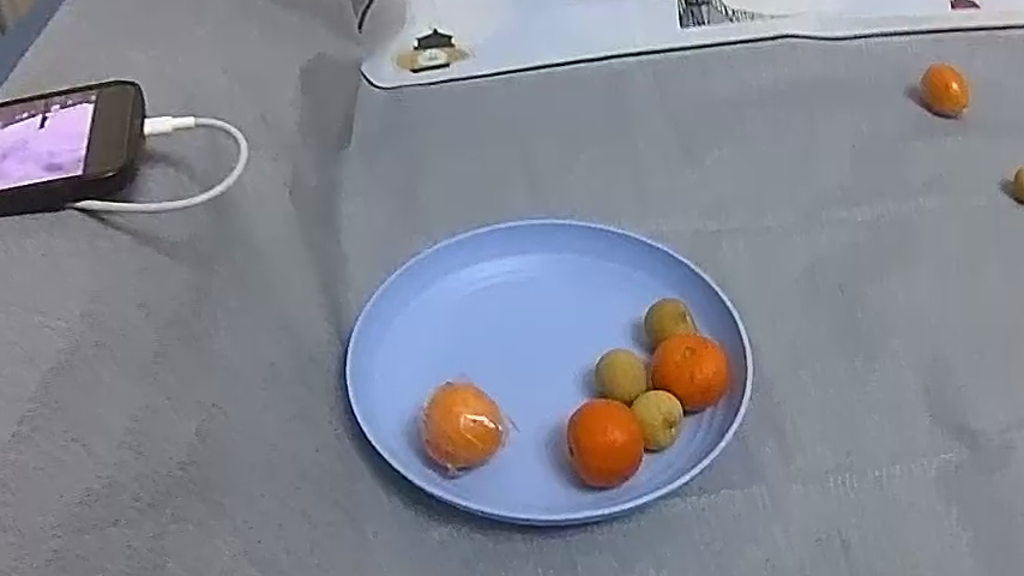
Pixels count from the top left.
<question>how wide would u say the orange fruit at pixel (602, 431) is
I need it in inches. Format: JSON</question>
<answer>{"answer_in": 1.3}</answer>
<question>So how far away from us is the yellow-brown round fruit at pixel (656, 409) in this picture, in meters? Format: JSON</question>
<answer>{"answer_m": 0.410}</answer>
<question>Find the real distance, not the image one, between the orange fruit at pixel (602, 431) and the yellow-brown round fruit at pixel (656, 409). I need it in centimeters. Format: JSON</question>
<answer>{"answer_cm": 3.4}</answer>
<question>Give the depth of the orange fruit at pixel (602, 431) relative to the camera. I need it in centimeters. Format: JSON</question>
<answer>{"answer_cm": 39.2}</answer>
